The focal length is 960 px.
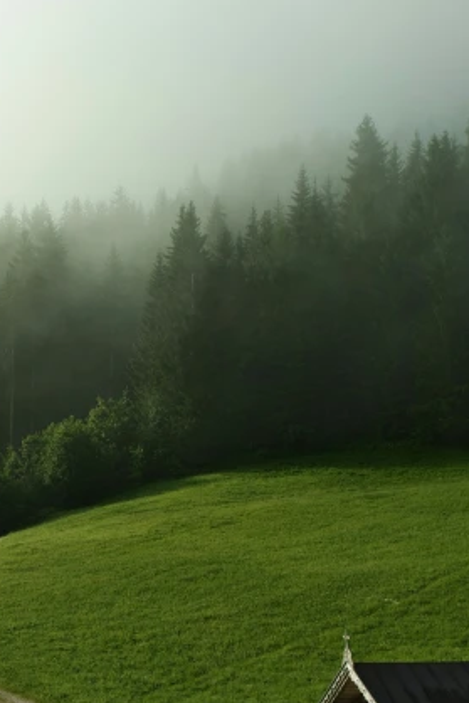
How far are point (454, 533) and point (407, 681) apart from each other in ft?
104

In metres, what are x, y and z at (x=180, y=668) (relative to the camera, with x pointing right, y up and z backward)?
(-2.18, -12.74, -37.52)

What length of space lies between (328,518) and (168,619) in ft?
61.9

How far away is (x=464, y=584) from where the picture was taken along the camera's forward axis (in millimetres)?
43899

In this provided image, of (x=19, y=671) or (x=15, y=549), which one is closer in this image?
(x=19, y=671)

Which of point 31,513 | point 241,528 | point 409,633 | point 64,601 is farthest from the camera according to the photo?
point 31,513

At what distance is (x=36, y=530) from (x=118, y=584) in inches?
847

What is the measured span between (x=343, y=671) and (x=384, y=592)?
73.6 feet

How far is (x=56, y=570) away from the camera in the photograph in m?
54.2

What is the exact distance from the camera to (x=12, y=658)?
40975 millimetres

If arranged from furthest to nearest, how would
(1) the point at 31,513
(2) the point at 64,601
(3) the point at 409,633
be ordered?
(1) the point at 31,513 → (2) the point at 64,601 → (3) the point at 409,633

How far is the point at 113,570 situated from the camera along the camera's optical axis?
52.5 meters

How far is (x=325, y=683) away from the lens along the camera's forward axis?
113ft

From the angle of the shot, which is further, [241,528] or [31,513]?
[31,513]

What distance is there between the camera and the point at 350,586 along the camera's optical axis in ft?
151

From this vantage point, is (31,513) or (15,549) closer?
(15,549)

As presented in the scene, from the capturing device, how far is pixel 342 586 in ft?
151

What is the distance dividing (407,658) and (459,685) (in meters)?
14.1

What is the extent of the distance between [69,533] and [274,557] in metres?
18.4

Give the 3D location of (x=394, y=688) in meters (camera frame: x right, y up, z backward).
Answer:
(3.76, -7.92, -21.80)

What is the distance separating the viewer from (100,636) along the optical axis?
42.4 meters

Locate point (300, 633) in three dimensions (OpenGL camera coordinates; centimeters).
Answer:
(283, -1217, -4039)

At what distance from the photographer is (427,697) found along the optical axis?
21.4 metres
